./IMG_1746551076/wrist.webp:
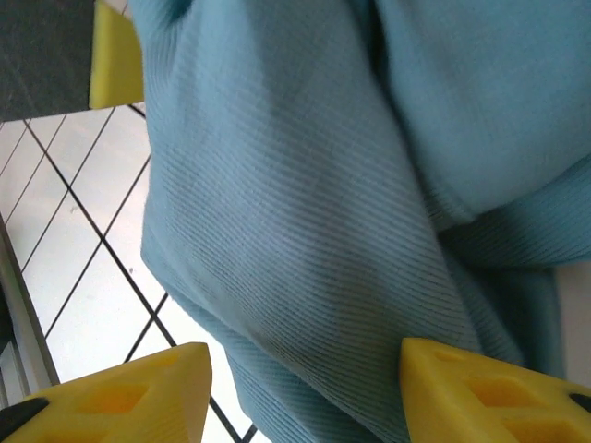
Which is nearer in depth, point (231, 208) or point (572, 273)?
point (231, 208)

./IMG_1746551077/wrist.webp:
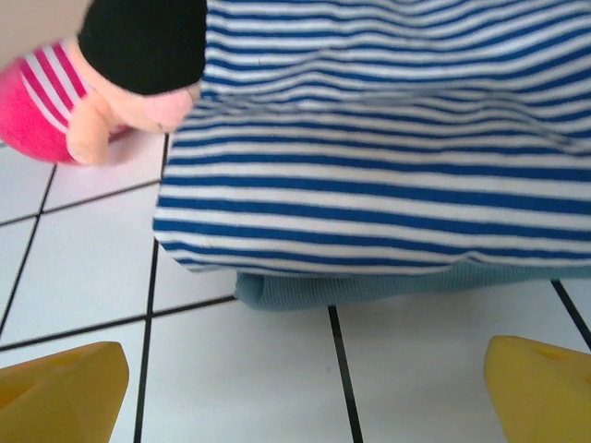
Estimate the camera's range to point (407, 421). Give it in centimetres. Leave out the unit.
14.4

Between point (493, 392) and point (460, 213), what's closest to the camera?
point (493, 392)

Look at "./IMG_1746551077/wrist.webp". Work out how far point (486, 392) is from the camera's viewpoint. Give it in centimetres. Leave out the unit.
14.3

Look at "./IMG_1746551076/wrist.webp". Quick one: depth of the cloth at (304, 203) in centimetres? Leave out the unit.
8.3

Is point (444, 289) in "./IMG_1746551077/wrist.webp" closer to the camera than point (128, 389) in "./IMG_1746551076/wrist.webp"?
no

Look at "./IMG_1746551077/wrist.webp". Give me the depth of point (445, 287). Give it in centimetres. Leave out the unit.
16.1

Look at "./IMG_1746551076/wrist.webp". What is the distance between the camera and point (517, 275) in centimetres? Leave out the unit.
12.3

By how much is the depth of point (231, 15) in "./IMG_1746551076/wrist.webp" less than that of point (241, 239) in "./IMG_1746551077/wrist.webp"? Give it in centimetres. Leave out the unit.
6.1

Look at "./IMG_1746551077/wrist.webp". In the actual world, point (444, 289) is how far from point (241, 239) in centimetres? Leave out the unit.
9.5

